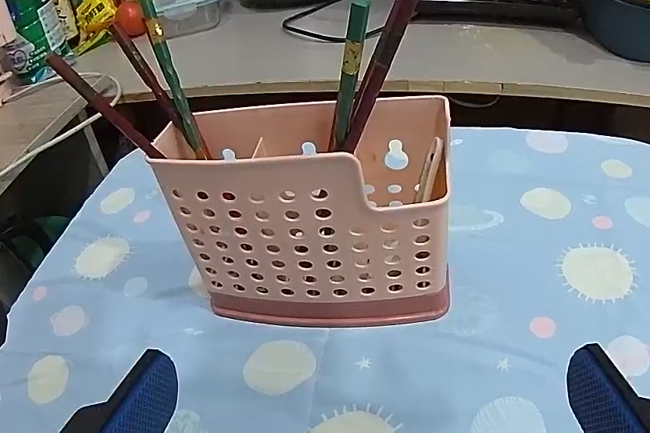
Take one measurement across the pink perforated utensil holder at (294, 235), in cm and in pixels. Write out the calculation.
Real span ≈ 16.0 cm
Opposite edges: (297, 103), (310, 325)
Span in the image = √((310 - 297)² + (325 - 103)²) = 222 px
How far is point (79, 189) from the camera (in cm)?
73.0
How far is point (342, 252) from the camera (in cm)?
30.5
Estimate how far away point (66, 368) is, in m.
0.328
